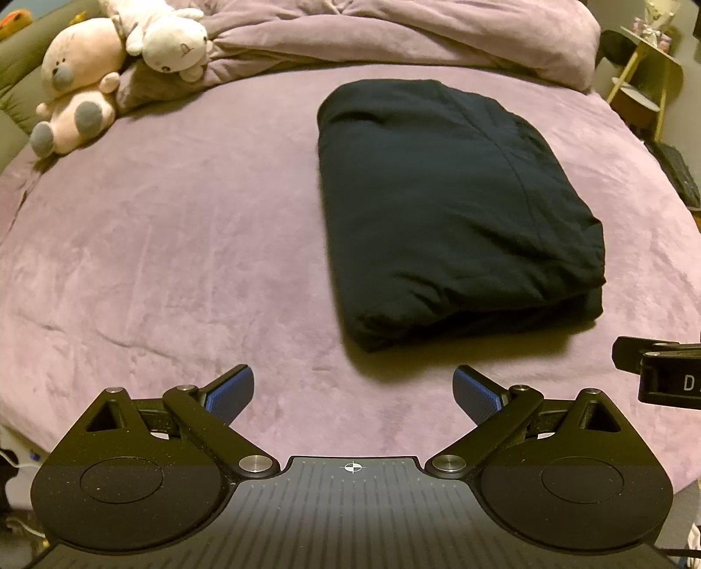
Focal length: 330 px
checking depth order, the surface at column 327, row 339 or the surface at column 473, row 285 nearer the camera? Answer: The surface at column 473, row 285
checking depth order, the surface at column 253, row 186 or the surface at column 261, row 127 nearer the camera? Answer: The surface at column 253, row 186
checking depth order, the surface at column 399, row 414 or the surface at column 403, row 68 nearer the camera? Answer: The surface at column 399, row 414
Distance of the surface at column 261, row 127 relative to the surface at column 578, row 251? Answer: Approx. 502 mm
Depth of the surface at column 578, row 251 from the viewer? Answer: Approx. 202 mm
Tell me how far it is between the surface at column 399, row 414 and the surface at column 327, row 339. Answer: Approx. 90 mm
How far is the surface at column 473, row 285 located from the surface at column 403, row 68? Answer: Approx. 625 mm
